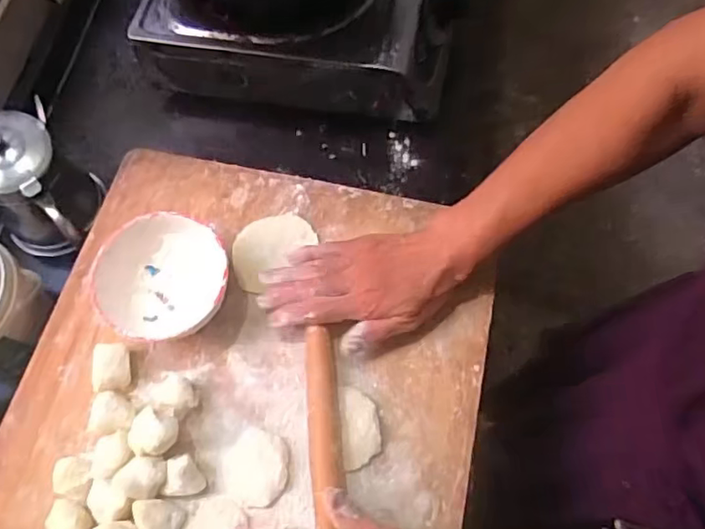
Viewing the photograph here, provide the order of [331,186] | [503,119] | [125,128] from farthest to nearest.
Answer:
[503,119], [125,128], [331,186]

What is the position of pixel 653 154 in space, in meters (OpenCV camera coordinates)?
(0.218, -0.080, 0.424)

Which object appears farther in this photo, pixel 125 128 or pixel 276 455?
pixel 125 128

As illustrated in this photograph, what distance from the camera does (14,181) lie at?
549 mm

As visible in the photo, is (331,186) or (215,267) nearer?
(215,267)

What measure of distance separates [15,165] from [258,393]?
13.24 inches

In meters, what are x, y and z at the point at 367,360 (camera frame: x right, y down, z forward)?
(0.013, 0.083, 0.502)

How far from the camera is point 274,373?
1.645 ft

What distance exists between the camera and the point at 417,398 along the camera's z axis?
490 mm

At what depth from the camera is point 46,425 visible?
1.605 feet

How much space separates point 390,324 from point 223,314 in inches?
6.17

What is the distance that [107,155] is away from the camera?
2.403ft

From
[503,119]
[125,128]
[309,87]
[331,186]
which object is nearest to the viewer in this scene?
[331,186]

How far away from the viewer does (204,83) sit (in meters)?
0.70

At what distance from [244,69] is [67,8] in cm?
27.6

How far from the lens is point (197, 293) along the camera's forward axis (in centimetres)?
49.8

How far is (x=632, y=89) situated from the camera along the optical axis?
39.7 cm

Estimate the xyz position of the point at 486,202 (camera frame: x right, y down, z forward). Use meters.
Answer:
(0.108, -0.051, 0.472)

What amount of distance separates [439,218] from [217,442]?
0.870 ft

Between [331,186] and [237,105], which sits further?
[237,105]

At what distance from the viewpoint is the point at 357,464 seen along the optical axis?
468mm

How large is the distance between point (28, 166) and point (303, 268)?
0.30m

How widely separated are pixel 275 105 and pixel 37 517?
49.8cm
